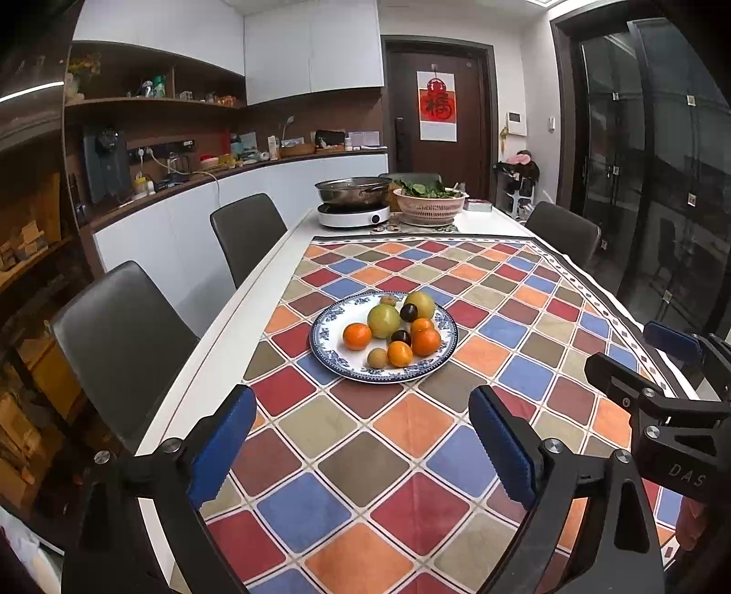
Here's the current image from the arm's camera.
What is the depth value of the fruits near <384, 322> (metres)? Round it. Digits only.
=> 0.39
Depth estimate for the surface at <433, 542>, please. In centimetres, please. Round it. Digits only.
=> 17
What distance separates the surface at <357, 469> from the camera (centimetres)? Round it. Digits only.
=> 25
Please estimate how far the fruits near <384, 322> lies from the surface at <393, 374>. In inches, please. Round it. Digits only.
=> 3
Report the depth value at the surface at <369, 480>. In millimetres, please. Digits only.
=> 235
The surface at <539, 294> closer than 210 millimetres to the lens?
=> no
